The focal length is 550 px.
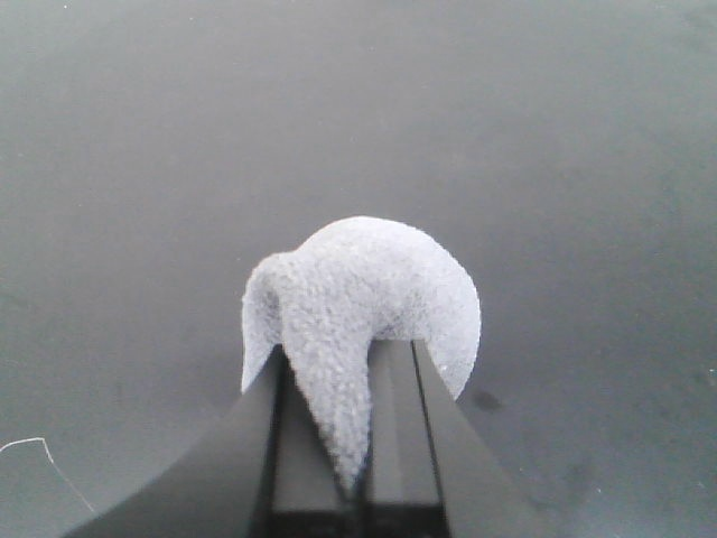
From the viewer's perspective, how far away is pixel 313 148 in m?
0.447

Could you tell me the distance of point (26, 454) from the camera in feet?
1.073

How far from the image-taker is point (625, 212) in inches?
16.69

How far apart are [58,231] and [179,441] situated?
18.1 centimetres

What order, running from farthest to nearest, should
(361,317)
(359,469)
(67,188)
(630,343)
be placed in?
1. (67,188)
2. (630,343)
3. (361,317)
4. (359,469)

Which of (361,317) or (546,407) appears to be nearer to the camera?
(361,317)

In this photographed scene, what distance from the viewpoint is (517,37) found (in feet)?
1.706

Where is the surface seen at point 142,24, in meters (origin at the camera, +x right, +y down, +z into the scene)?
(-0.188, -0.206, 0.515)

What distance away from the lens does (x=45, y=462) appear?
32.5 cm

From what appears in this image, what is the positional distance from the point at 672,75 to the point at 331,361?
1.733 feet

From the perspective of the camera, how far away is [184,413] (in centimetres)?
34.1

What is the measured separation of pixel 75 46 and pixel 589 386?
50.0 cm

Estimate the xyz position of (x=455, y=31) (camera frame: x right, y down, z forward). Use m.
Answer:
(0.103, -0.201, 0.521)

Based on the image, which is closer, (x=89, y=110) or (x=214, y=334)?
(x=214, y=334)

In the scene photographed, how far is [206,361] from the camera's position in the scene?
1.172 ft

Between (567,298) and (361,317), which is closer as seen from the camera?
(361,317)

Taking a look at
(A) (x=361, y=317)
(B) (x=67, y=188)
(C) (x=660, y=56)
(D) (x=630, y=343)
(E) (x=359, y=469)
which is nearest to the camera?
(E) (x=359, y=469)

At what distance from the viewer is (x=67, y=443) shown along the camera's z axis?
0.331 meters

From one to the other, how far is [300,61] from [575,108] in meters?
0.242

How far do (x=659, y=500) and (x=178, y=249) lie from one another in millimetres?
344

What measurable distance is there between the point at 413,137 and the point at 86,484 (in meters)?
0.334

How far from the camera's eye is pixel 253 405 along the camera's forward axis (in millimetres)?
93

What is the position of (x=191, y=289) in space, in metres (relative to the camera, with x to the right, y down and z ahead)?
(-0.107, 0.030, 0.382)
